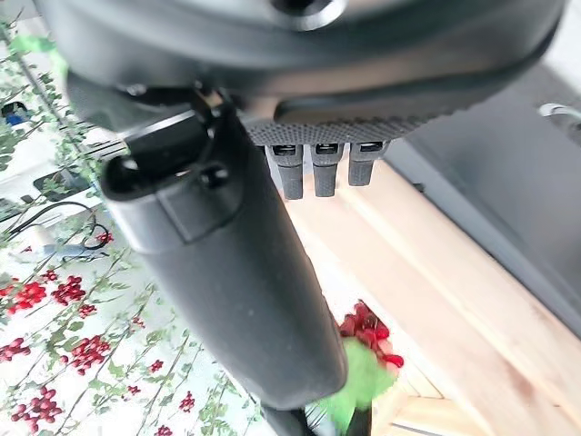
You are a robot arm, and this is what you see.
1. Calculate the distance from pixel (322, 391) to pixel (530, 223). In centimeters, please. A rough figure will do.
32 cm.
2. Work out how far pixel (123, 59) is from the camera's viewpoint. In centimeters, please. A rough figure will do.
4 cm.
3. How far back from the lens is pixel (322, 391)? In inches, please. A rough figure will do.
3 in.
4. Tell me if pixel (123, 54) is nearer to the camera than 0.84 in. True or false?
False.
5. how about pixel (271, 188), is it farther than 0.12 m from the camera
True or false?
False.
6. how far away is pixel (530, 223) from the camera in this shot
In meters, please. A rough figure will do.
0.29 m.
